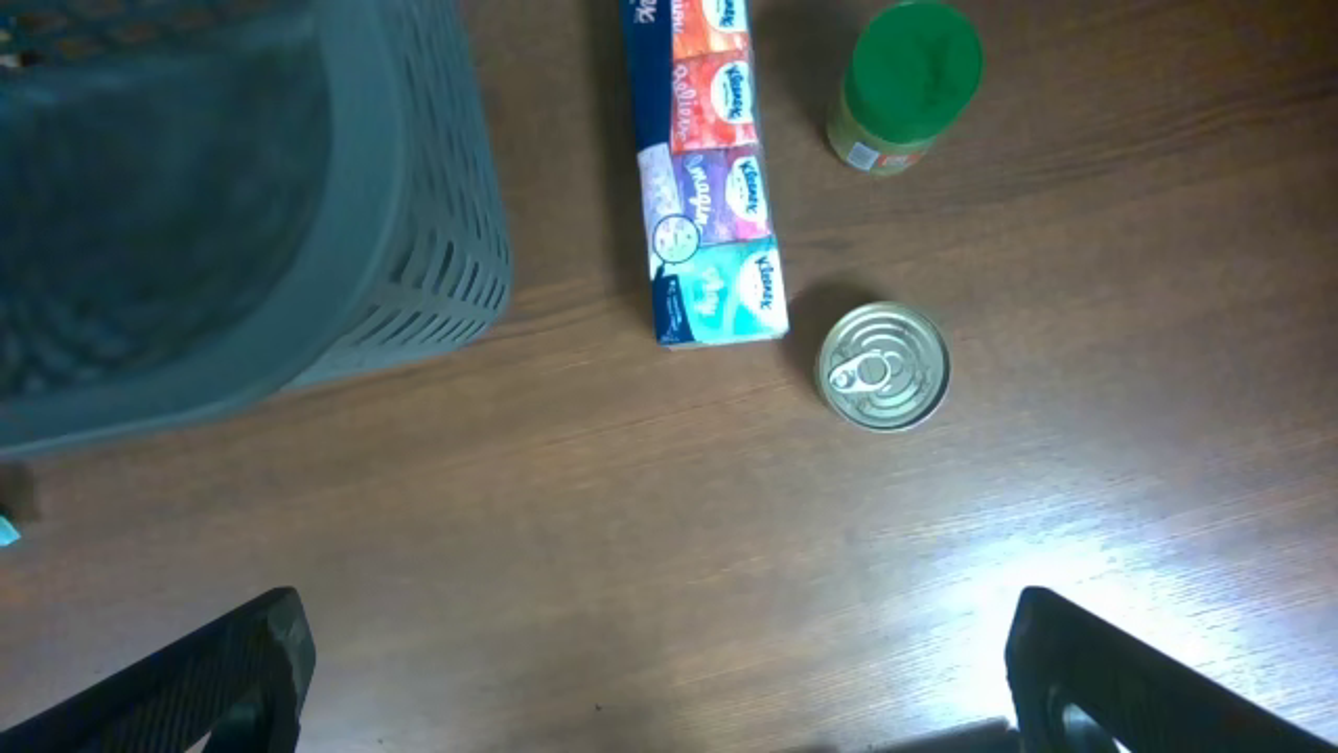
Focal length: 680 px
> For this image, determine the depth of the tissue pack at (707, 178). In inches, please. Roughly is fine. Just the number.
15
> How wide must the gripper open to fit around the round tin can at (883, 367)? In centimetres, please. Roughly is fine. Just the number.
8
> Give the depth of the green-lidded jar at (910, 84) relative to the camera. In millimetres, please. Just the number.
348
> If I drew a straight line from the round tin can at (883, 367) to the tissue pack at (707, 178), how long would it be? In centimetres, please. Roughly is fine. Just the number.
15
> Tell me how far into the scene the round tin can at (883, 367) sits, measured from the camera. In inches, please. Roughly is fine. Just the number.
16
